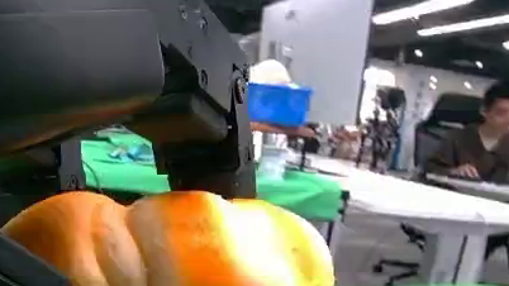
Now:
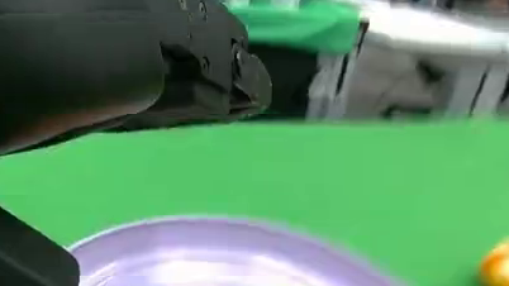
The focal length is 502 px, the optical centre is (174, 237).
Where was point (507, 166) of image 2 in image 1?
out of view
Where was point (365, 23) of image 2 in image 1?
[346, 193]
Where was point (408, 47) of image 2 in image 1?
[389, 209]
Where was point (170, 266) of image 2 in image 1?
out of view
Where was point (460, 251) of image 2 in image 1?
out of view
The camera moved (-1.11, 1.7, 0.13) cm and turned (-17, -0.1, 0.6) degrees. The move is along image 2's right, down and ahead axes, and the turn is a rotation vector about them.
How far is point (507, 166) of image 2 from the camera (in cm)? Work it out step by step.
Same point in image 1: out of view, so can't triangulate
Estimated depth ~ 49.1 cm
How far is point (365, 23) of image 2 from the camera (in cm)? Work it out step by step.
Same point in image 1: (346, 193)
Lens distortion: small
Without the rotation = (346, 193) rotated by (17, 0.1, -0.6) degrees = (359, 32)
Disparity in y = 32 - 23 = 9 px, too small to triangulate
Estimated depth ~ 84.8 cm
